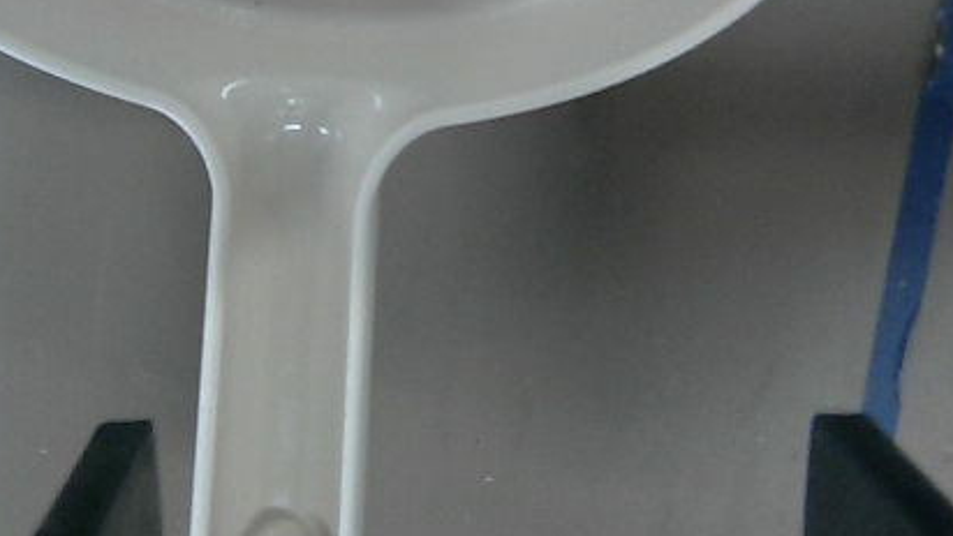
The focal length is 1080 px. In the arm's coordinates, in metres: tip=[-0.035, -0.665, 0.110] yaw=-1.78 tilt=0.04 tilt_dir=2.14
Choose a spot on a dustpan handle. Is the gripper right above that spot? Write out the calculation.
Dustpan handle: at (281, 428)
Where the gripper would land: (471, 226)
Offset right in the image ≈ -0.036 m
Offset up in the image ≈ -0.018 m
Image right, in the arm's axes = (cos(yaw), sin(yaw)) = (cos(-1.78), sin(-1.78)) = (-0.208, -0.978)
Image up, in the arm's axes = (-sin(yaw), cos(yaw)) = (0.978, -0.208)
Move = offset right * image right + offset up * image up = -0.036 * (-0.208, -0.978) + (-0.018) * (0.978, -0.208) = (-0.010, 0.039) m
Target = tip + move = (-0.035, -0.665) + (-0.010, 0.039) = (-0.045, -0.626) m
Distance to move = sqrt((-0.010)^2 + 0.039^2) = 0.040 m
Lined up (within 0.02 m)? 0.040 >= 0.02, so no
